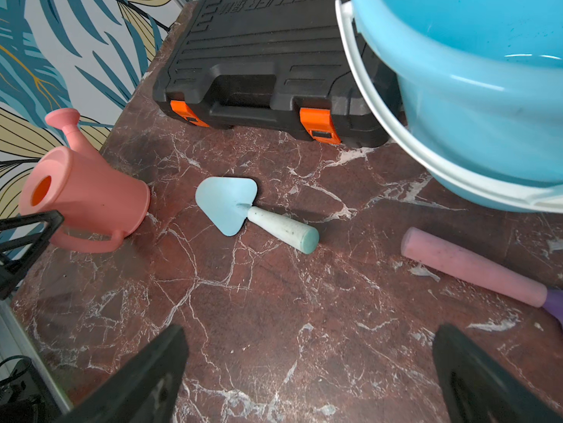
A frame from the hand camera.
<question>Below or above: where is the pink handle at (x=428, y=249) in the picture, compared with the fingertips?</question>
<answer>above</answer>
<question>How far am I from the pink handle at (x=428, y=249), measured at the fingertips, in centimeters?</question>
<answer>15.5 cm</answer>
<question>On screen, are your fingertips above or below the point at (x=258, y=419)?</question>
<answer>above</answer>
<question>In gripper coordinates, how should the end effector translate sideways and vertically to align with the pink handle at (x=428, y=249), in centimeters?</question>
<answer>right 9.8 cm / down 4.9 cm</answer>
